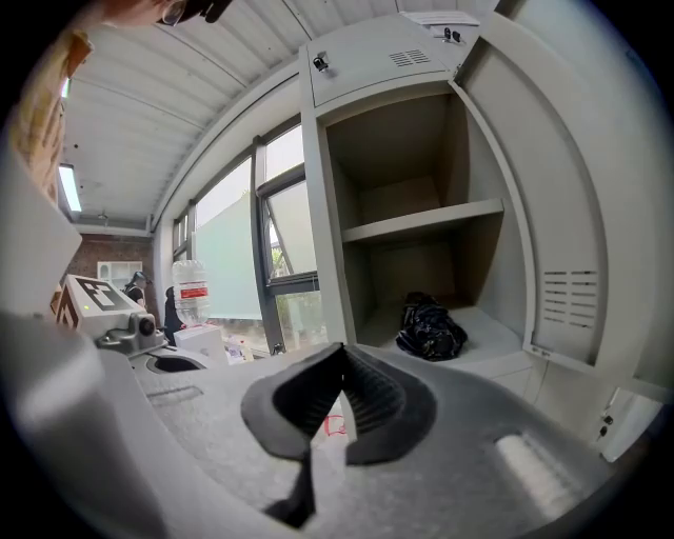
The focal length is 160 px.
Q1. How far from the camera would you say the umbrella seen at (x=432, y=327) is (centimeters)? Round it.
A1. Roughly 19 cm.

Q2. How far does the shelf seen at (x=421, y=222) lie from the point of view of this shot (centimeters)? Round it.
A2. The camera is 22 cm from the shelf seen at (x=421, y=222).

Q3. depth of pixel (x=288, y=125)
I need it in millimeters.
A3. That's 1228 mm.

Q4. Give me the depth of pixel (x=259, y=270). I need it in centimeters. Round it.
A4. Maybe 122 cm.

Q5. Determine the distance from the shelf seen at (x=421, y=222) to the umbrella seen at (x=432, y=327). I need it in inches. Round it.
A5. About 6 in.

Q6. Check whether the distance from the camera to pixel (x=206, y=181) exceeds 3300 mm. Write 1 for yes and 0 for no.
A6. 0

